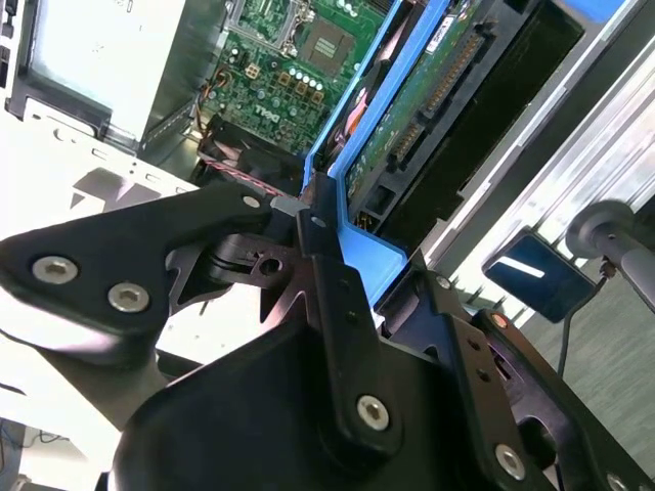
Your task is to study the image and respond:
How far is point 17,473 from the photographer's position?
1942mm

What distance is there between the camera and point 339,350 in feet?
0.24

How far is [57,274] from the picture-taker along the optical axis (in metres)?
0.07

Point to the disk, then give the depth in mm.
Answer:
(436, 93), 115 mm

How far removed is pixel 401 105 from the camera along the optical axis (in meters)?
0.13

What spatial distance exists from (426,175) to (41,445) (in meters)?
2.37

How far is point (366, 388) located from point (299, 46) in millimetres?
379

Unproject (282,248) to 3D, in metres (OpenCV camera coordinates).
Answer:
(-0.012, 0.001, 0.108)

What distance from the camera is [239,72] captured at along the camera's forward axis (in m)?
0.39

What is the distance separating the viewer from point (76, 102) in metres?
0.27

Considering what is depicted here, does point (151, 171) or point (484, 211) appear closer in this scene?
point (151, 171)

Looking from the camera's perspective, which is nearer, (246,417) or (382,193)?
(246,417)

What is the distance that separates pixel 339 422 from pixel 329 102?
38.7 cm

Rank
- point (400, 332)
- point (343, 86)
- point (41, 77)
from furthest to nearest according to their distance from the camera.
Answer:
1. point (343, 86)
2. point (41, 77)
3. point (400, 332)

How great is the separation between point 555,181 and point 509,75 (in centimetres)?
43.0

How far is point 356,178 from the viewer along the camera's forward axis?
14.4 centimetres

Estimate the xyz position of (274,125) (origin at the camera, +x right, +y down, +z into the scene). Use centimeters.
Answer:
(-5.4, -12.3, 42.1)

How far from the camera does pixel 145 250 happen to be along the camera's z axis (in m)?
0.08
